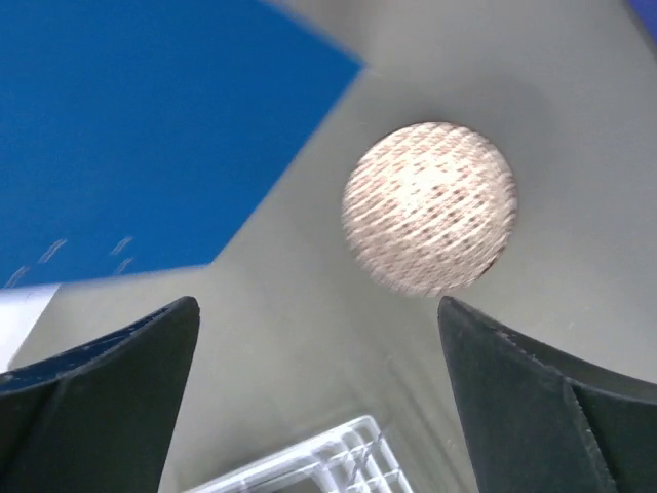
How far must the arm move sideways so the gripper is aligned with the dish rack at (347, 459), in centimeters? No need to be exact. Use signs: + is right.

2

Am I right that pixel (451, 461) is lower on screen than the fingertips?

yes

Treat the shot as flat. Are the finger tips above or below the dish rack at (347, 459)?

above

